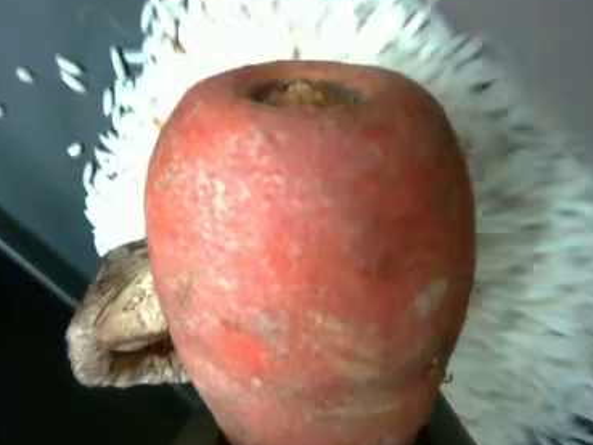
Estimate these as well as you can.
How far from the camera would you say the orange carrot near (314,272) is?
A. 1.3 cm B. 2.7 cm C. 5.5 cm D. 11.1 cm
C. 5.5 cm
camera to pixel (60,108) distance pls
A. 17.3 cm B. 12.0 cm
B. 12.0 cm
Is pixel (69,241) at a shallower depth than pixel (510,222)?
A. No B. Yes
A. No
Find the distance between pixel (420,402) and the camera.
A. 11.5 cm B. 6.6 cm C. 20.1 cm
B. 6.6 cm
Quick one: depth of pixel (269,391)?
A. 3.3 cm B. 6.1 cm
B. 6.1 cm
